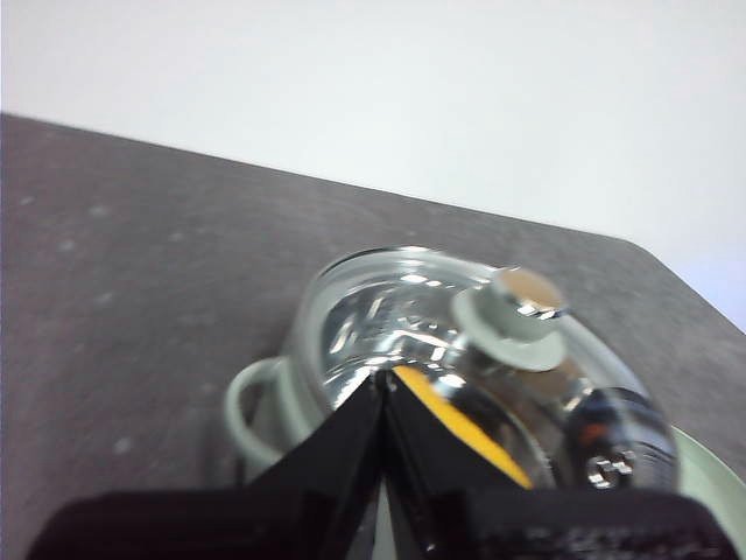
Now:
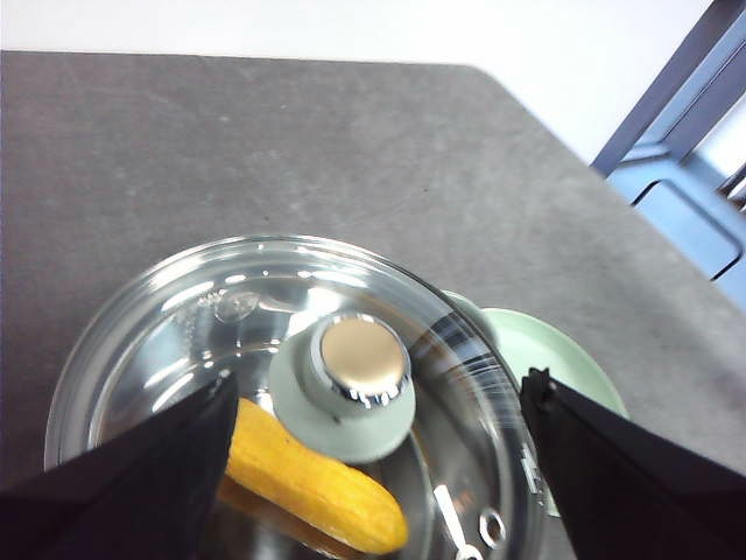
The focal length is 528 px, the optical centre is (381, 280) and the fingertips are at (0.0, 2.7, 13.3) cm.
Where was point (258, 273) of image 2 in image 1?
[435, 278]
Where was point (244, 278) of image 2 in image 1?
[422, 280]
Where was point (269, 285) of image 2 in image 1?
[441, 292]
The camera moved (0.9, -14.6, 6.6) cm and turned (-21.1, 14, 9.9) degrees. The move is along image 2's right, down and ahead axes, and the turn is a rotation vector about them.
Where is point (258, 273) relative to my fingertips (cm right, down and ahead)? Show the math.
In image 1: (435, 278)
Lens distortion: small
Without the rotation = (435, 278) rotated by (21.1, -14, -9.9) degrees = (284, 75)
Shift in y = 75 - 273 = -198 px
Pixels from centre = 75 - 280 = -205 px
Depth = (focal length * move down - pixels from centre * move ahead) / shift = (528 * (-14.6) - (-205) * 6.6) / (-198) = (-7708.8 - (-1353)) / (-198) = -6355.8 / (-198) = 32.1 cm
Right of the camera = (x - centre x) * depth / focal length = (258 - 381) * 32.1 / 528 = -7.5 cm
Down from the camera = (y - centre y) * depth / focal length = (273 - 280) * 32.1 / 528 = -0.4 cm
Offset = (right, down, depth) - fingertips = (-7.5, -0.4, 32.1) - (0.0, 2.7, 13.3) = (-7.5, -3.1, 18.8) cm
If I closed now, would that point be between the fingertips? no
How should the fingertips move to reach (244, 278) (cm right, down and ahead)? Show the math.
In image 1: (422, 280)
Lens distortion: small
Without the rotation = (422, 280) rotated by (21.1, -14, -9.9) degrees = (271, 79)
Shift in y = 79 - 278 = -199 px
Pixels from centre = 79 - 280 = -201 px
Depth = (focal length * move down - pixels from centre * move ahead) / shift = (528 * (-14.6) - (-201) * 6.6) / (-199) = (-7708.8 - (-1326.6)) / (-199) = -6382.2 / (-199) = 32.1 cm
Right of the camera = (x - centre x) * depth / focal length = (244 - 381) * 32.1 / 528 = -8.3 cm
Down from the camera = (y - centre y) * depth / focal length = (278 - 280) * 32.1 / 528 = -0.1 cm
Offset = (right, down, depth) - fingertips = (-8.3, -0.1, 32.1) - (0.0, 2.7, 13.3) = (-8.3, -2.8, 18.8) cm
If I closed now, would that point be between the fingertips? no
